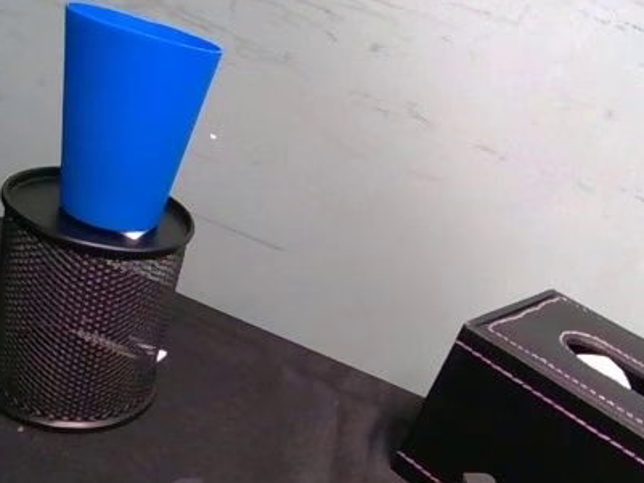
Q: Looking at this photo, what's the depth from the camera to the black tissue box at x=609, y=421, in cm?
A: 26.4 centimetres
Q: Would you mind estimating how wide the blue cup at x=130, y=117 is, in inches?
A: 2.0 inches
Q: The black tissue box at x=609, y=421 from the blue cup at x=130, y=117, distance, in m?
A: 0.230 metres
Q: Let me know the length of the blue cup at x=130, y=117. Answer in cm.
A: 9.3 centimetres
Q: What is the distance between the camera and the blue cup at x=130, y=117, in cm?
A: 23.9 centimetres
